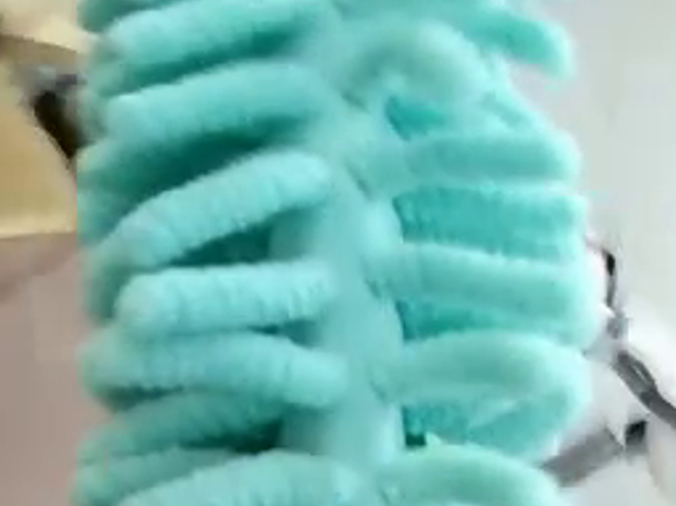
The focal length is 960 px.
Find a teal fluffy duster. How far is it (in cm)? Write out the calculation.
Position in the image: (338, 215)
Edges: (79, 181), (572, 183)
Span in the image = √((572 − 79)² + (183 − 181)²) = 493 px
Actual span ≈ 5.9 cm
Depth = focal length × actual span ÷ span in the image = 960 × 5.9 ÷ 493 = 11.5 cm
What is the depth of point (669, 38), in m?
2.493
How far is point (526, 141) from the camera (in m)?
0.108
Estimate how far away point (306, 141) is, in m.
0.108
